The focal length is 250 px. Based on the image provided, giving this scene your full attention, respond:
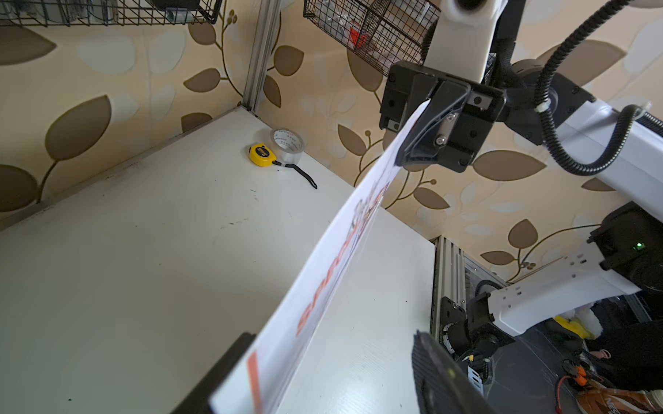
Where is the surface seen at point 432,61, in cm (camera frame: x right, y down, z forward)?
(9.5, -12.7, 22.6)

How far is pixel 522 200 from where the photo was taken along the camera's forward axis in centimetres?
64.1

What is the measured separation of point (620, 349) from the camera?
30.56 inches

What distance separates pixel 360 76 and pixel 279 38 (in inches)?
9.58

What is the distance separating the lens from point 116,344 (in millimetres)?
331

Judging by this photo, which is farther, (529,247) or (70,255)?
(529,247)

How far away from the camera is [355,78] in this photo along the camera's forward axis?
645mm

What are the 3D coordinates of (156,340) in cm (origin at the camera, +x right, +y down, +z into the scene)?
(-24.6, 17.6, 35.0)

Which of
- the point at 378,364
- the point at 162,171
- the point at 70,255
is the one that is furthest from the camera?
the point at 162,171

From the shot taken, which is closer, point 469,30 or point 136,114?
point 469,30

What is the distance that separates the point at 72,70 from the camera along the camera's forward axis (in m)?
0.35

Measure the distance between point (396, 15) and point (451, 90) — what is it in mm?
418

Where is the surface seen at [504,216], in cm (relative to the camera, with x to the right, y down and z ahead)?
(49.3, 2.5, 68.3)

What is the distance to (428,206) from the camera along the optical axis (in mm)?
762

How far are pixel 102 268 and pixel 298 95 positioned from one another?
0.59 meters

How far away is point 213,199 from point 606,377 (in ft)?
3.83

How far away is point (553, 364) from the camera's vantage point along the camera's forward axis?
0.65 meters

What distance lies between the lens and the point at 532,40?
0.47 metres

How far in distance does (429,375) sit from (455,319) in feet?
2.02

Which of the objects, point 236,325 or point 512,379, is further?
point 512,379

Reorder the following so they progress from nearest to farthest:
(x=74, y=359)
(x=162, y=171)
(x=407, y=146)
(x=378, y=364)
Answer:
(x=407, y=146) < (x=74, y=359) < (x=378, y=364) < (x=162, y=171)

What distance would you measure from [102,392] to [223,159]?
43.1cm

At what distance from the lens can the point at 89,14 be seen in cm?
18.7
